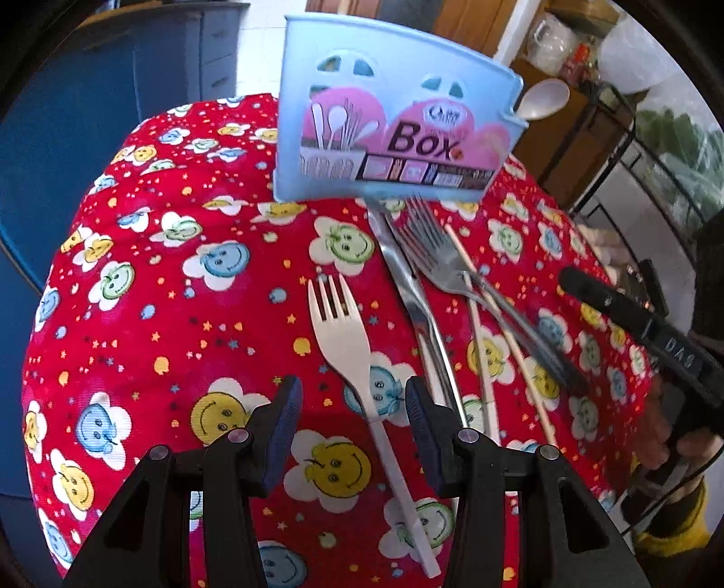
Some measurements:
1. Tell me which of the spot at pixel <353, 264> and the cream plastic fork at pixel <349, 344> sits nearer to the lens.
cream plastic fork at pixel <349, 344>
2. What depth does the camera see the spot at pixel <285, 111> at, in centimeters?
13.2
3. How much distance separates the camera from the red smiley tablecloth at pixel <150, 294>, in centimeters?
12.5
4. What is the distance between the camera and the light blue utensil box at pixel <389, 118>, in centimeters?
14.1
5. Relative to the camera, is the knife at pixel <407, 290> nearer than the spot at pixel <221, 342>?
no
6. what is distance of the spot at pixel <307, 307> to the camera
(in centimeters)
14.7
